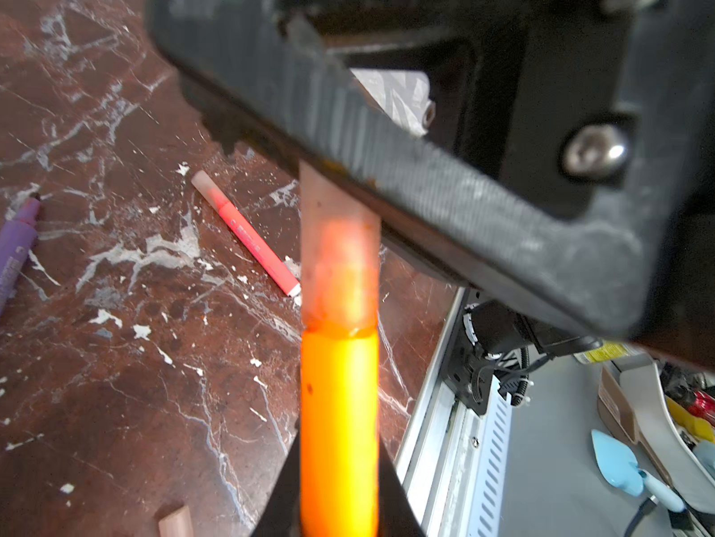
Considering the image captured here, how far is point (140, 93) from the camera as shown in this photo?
0.895 feet

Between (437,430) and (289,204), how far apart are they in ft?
0.887

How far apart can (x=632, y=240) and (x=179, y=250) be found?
0.865ft

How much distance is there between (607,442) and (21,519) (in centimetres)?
65.7

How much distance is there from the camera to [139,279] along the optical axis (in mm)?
210

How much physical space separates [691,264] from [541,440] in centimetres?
45.8

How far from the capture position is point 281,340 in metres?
0.255

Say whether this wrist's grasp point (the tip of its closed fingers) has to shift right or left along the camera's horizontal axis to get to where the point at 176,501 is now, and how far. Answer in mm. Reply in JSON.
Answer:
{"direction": "left", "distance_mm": 102}

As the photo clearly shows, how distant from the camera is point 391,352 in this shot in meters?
0.323

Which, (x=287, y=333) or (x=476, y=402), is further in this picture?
(x=476, y=402)

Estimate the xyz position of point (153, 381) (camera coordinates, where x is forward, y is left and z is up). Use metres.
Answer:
(0.191, 0.134, -0.069)

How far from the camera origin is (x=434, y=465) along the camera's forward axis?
11.67 inches

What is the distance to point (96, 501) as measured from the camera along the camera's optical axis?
0.509 ft

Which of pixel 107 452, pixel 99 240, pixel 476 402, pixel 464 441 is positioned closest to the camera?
pixel 107 452

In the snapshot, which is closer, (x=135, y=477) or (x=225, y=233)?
(x=135, y=477)

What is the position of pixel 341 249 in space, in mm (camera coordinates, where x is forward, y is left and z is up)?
(53, 3, 3)

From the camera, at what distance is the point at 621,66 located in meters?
0.046

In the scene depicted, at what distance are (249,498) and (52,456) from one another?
112 millimetres

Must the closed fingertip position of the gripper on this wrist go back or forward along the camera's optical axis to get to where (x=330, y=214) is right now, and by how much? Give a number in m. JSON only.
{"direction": "back", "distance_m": 0.042}

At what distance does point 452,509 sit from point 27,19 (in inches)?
21.51

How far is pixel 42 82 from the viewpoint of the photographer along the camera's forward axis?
0.738 feet

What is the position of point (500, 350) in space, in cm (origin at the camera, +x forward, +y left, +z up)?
(37.9, -17.3, -9.3)

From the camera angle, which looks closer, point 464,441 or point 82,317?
point 82,317

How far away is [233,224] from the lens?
26.5 centimetres

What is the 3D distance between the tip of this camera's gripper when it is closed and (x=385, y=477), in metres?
0.027

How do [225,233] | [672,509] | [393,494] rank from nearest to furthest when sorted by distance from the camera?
[393,494] < [225,233] < [672,509]

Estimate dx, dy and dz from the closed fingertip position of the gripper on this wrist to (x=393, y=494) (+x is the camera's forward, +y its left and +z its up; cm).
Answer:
(-2.8, -1.4, 0.5)
